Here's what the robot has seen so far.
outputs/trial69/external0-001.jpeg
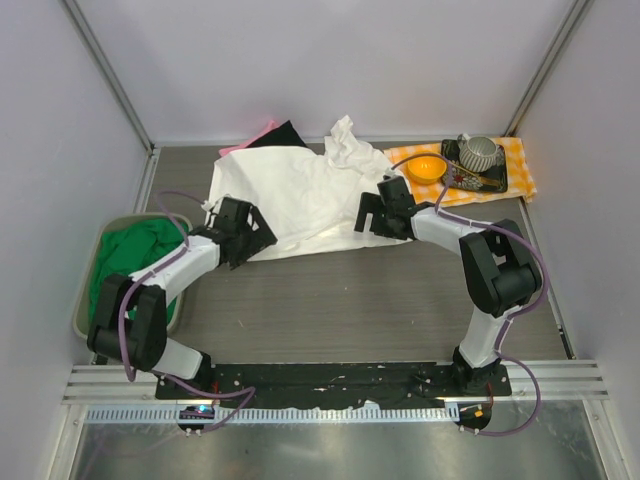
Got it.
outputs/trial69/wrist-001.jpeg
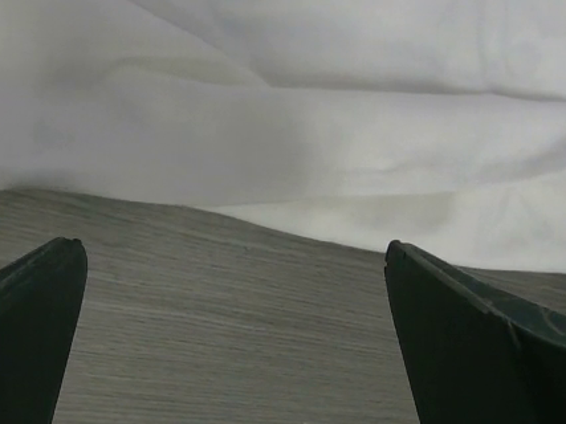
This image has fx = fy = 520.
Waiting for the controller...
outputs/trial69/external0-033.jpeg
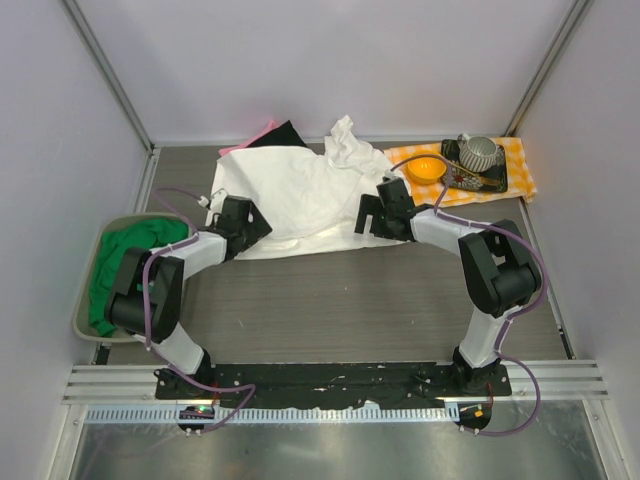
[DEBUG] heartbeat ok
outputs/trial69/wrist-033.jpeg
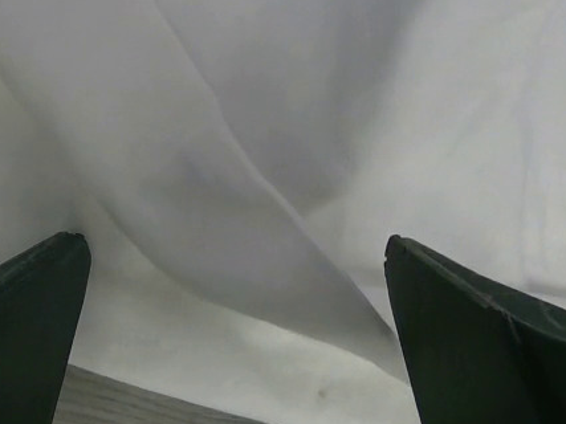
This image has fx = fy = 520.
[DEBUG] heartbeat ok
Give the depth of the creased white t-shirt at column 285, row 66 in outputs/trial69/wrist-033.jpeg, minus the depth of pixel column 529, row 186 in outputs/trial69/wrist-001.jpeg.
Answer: -10.0 cm.
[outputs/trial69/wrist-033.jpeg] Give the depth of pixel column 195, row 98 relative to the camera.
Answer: 15.2 cm.
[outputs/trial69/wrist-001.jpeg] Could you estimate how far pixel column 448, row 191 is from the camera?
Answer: 24.2 cm.
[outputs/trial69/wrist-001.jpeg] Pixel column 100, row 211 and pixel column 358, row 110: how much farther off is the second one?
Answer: 2.7 cm.
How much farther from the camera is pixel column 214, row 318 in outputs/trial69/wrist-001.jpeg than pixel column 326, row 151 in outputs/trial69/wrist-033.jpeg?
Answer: 4.2 cm.
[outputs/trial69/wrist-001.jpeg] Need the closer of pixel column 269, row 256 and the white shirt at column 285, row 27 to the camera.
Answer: The white shirt at column 285, row 27.
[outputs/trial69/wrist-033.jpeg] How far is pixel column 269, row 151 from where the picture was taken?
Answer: 16.7 cm.
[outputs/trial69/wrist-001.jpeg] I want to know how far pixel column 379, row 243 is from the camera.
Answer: 23.7 cm.
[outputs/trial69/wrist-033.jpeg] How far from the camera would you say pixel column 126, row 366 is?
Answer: 16.4 cm.
